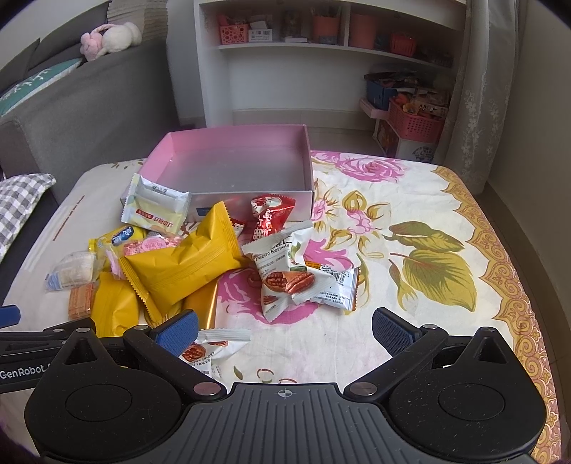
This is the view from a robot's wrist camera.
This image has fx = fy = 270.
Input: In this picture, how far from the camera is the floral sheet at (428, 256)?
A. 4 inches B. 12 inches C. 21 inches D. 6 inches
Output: B. 12 inches
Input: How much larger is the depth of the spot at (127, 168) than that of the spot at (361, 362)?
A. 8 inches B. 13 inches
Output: A. 8 inches
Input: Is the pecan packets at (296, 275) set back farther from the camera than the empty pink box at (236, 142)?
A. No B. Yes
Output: A. No
